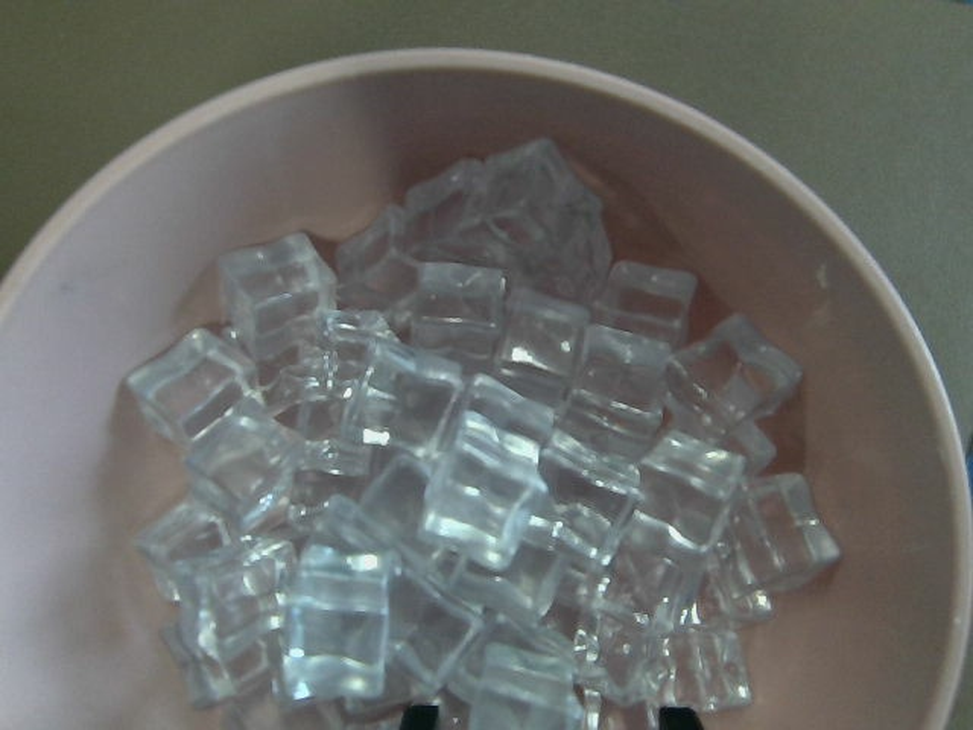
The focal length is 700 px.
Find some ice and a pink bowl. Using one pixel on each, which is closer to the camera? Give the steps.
Ice: at (184, 388), depth ~ 17.7 cm
Pink bowl: at (309, 148), depth ~ 14.8 cm
Compare the depths: 14.8 < 17.7
Closer: pink bowl
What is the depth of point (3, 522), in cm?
14.9
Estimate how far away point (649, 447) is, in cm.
17.0
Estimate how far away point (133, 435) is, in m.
0.181
